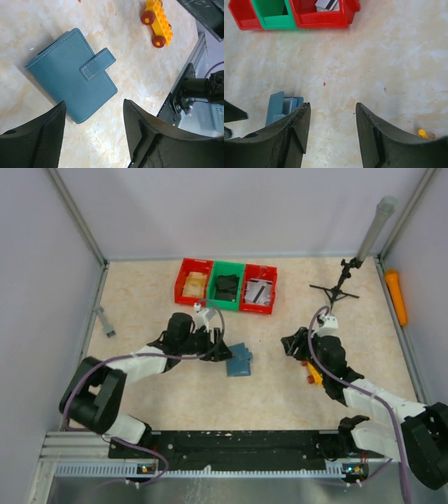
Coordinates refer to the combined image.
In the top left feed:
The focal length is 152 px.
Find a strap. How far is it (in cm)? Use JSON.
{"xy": [98, 62], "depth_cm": 19.2}
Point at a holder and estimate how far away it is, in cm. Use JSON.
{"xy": [72, 75], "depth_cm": 18.1}
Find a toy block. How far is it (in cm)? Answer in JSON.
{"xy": [157, 22], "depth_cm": 32.2}
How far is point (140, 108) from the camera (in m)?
0.117
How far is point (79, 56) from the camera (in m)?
0.180
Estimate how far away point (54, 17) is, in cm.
19.3
